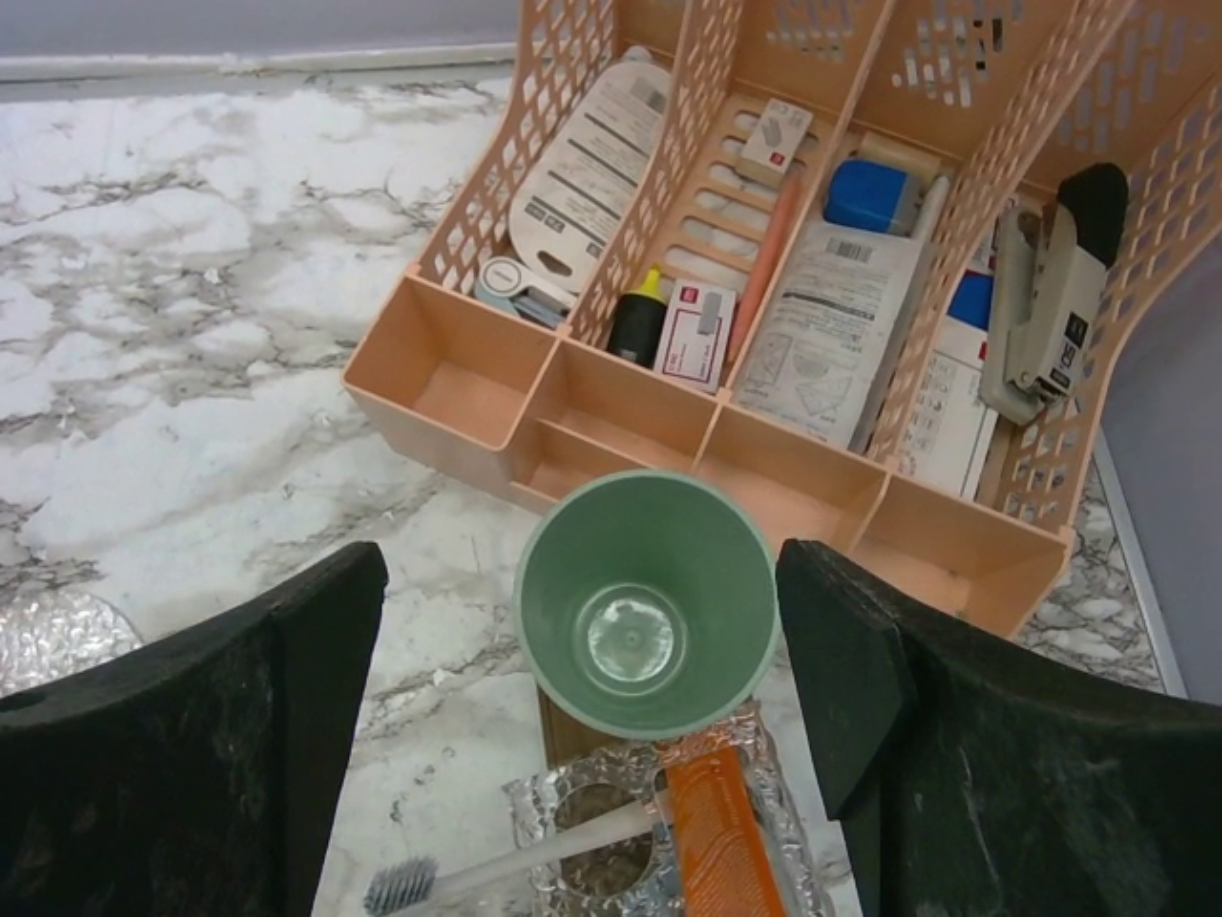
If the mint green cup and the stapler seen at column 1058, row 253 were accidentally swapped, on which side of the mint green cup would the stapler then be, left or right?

left

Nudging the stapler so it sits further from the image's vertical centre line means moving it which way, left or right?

right

